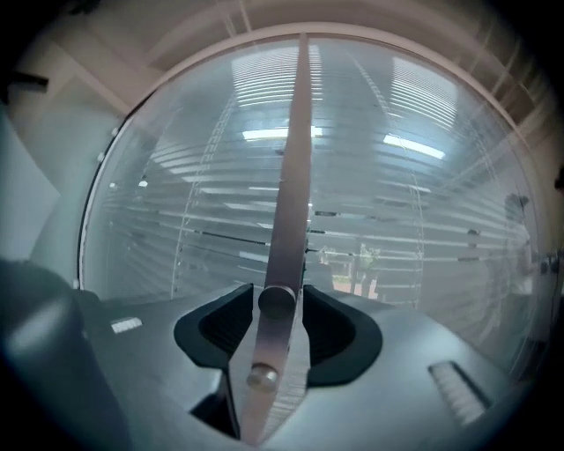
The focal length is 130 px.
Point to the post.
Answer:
[294, 158]

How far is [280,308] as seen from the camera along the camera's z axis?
95 millimetres

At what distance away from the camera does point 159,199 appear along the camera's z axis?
0.743 feet

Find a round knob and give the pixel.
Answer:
(276,302)
